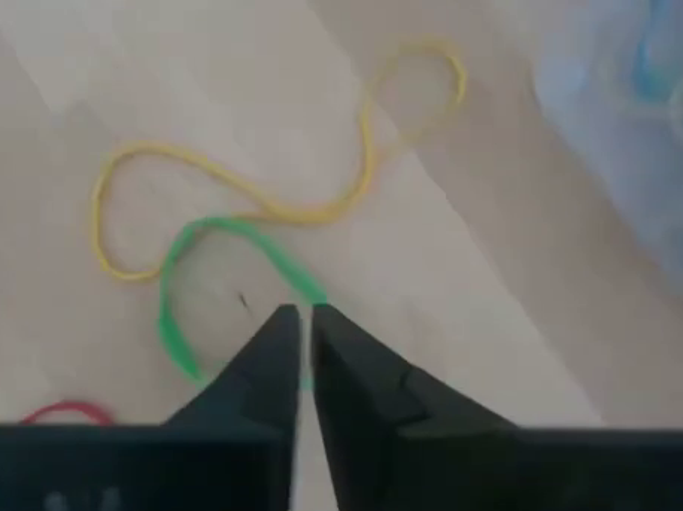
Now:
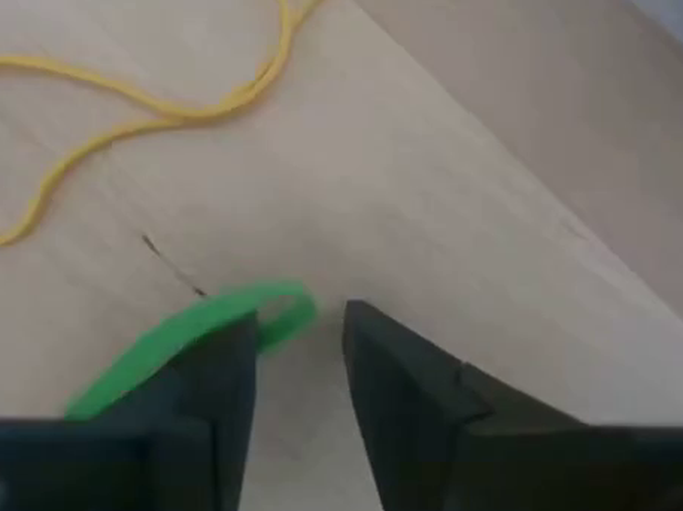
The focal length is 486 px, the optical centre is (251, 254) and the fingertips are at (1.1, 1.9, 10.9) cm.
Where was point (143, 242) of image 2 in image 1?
[239, 299]
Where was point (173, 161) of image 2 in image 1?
[272, 245]
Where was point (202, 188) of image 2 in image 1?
[288, 268]
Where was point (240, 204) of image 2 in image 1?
[312, 284]
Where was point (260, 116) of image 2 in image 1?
[339, 224]
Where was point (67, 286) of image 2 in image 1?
[179, 320]
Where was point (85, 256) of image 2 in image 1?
[196, 301]
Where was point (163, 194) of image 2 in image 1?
[260, 267]
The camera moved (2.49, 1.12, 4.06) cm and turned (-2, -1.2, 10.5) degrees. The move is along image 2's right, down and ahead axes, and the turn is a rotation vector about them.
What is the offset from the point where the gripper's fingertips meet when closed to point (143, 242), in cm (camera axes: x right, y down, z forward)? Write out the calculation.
Match in image 1: (239, 299)
Lens distortion: small
Without the rotation = (239, 299) rotated by (2, 1.2, -10.5) degrees = (256, 283)
Parallax in x = 256 - 143 = 113 px
Pixels from centre = 256 - 251 = 5 px
Depth = (focal length * move right - pixels from centre * move ahead) / parallax = (486 * 2.49 - 5 * 4.06) / 113 = (1210.14 - 20.3) / 113 = 1189.84 / 113 = 10.5 cm
Right of the camera = (x - centre x) * depth / focal length = (143 - 251) * 10.5 / 486 = -2.3 cm
Down from the camera = (y - centre y) * depth / focal length = (242 - 254) * 10.5 / 486 = -0.3 cm
Offset = (right, down, depth) - fingertips = (-2.3, -0.3, 10.5) - (1.1, 1.9, 10.9) = (-3.4, -2.2, -0.4) cm
Would closing now pinch that exact spot? no
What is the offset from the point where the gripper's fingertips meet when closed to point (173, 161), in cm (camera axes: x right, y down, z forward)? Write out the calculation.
Match in image 1: (272, 245)
Lens distortion: small
Without the rotation = (272, 245) rotated by (2, 1.2, -10.5) degrees = (279, 223)
Parallax in x = 279 - 173 = 106 px
Pixels from centre = 279 - 251 = 28 px
Depth = (focal length * move right - pixels from centre * move ahead) / parallax = (486 * 2.49 - 28 * 4.06) / 106 = (1210.14 - 113.68) / 106 = 1096.46 / 106 = 10.3 cm
Right of the camera = (x - centre x) * depth / focal length = (173 - 251) * 10.3 / 486 = -1.7 cm
Down from the camera = (y - centre y) * depth / focal length = (161 - 254) * 10.3 / 486 = -2.0 cm
Offset = (right, down, depth) - fingertips = (-1.7, -2.0, 10.3) - (1.1, 1.9, 10.9) = (-2.8, -3.9, -0.6) cm
Would closing now pinch that exact spot? no
